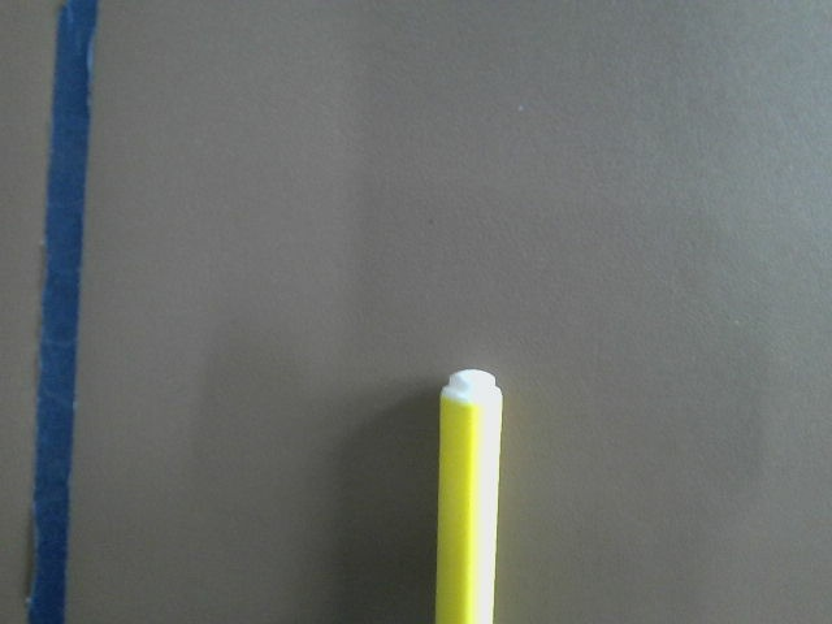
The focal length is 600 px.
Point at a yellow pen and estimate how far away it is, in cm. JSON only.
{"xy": [468, 508], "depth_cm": 15.4}
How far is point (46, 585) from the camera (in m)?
0.17
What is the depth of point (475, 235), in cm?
16.2
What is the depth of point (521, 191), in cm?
16.1
